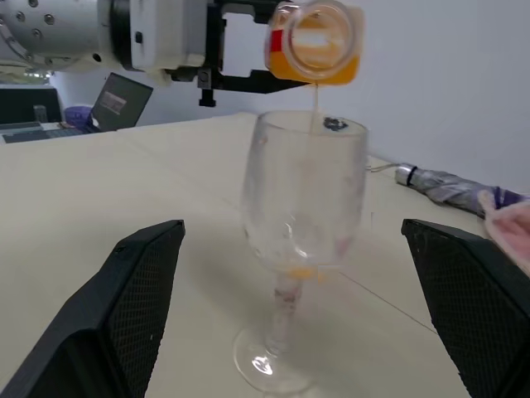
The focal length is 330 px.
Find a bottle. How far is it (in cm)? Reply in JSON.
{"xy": [308, 60], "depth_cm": 18.5}
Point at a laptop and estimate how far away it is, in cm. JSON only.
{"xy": [124, 97], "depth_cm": 108.6}
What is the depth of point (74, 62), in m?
0.218
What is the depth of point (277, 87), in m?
0.233
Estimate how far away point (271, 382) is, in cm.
22.4
